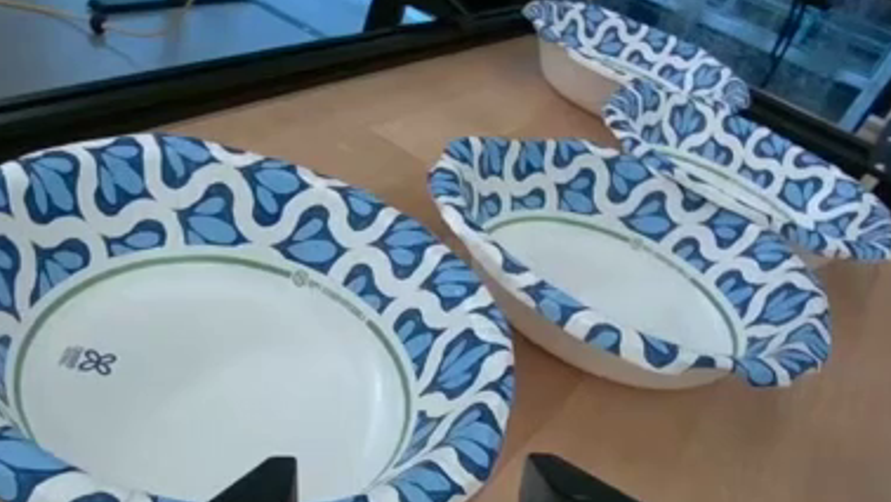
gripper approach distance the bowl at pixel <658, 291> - 284 millimeters
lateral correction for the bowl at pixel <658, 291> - right: 151 millimeters
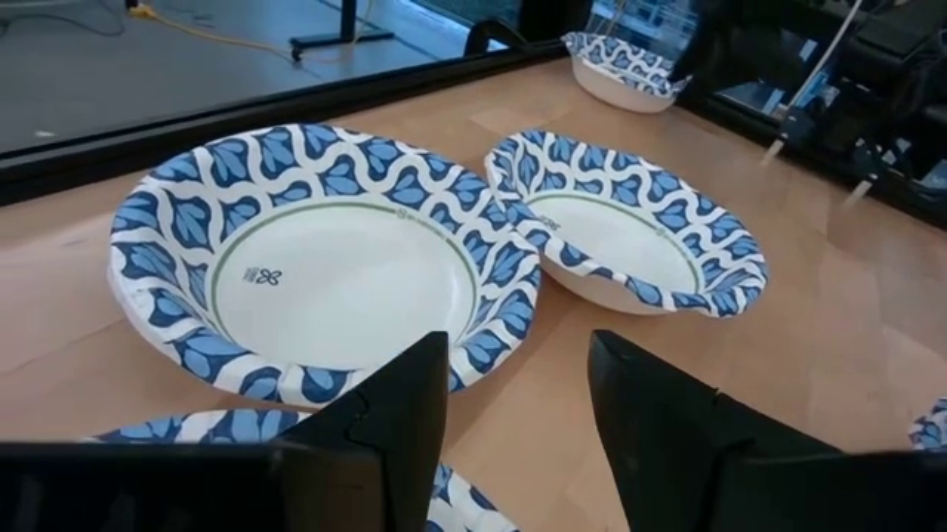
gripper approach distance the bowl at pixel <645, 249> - 232 millimeters
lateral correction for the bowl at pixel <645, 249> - right: 110 millimeters
